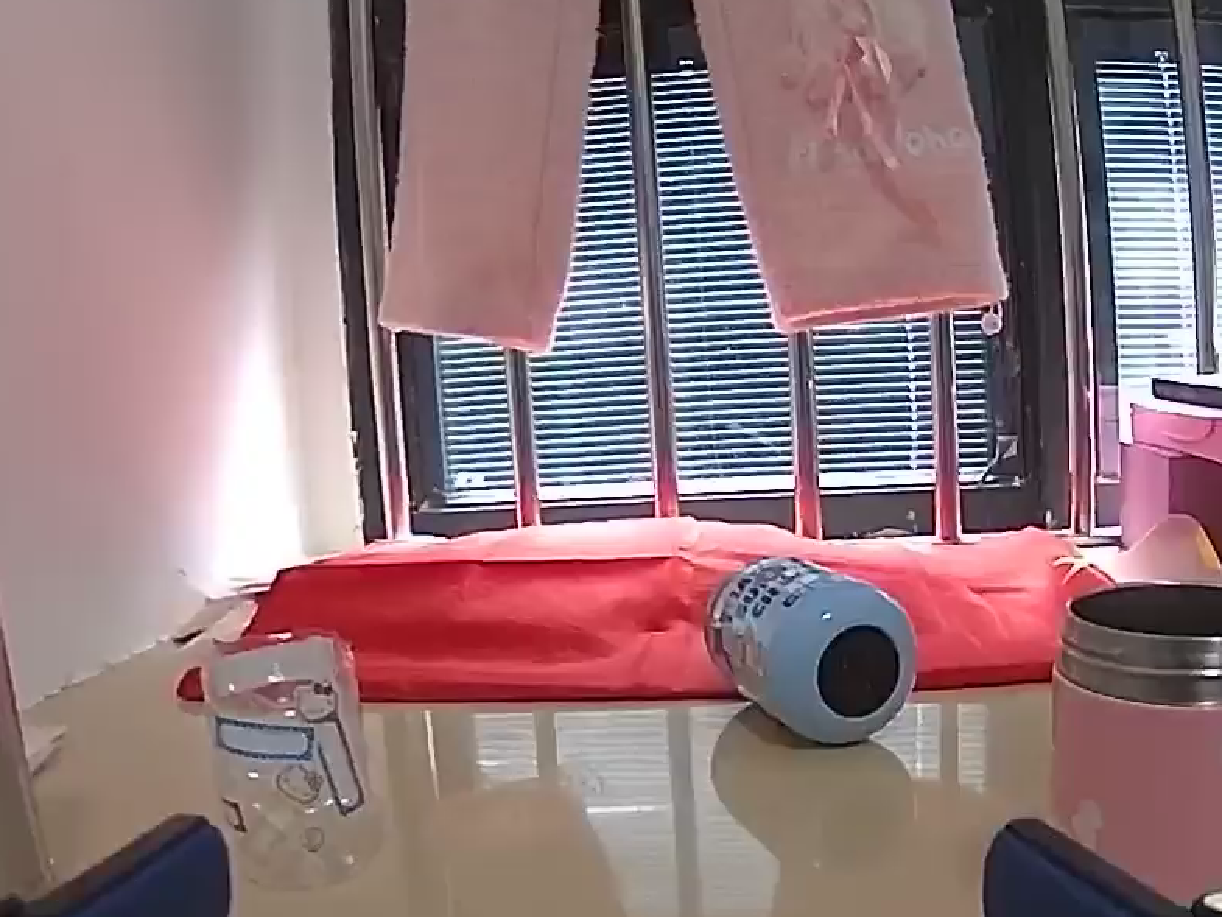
How wide should I open the fingers to get around the tipped blue cup at [807, 654]? Roughly 0.079 m.
what is distance of the tipped blue cup at [807, 654] to the camera Roughly 0.550 m.
